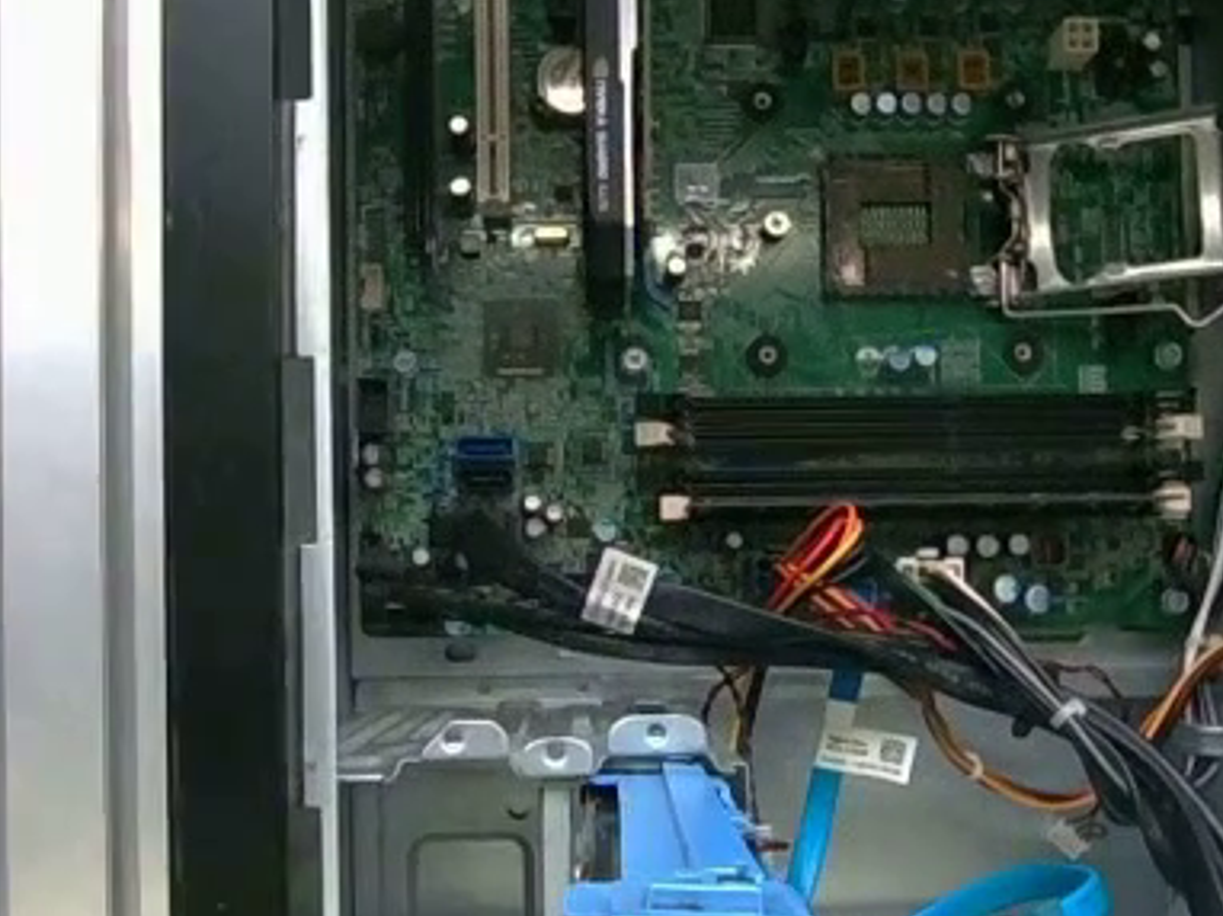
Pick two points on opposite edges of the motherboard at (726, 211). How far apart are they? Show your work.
Real size ≈ 24.5 cm
Opposite edges: (354, 208), (1199, 217)
Apparent size = sqrt((1199 - 354)^2 + (217 - 208)^2) = 845 px
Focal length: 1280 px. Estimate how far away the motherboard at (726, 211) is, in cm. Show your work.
Depth = focal length * real size / apparent size = 1280 * 24.5 / 845 = 37.1 cm
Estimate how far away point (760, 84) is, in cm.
37.4
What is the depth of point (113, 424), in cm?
38.8
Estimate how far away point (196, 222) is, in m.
0.211
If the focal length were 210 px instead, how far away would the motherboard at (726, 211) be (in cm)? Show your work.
Depth = focal length * real size / apparent size = 210 * 24.5 / 845 = 6.1 cm
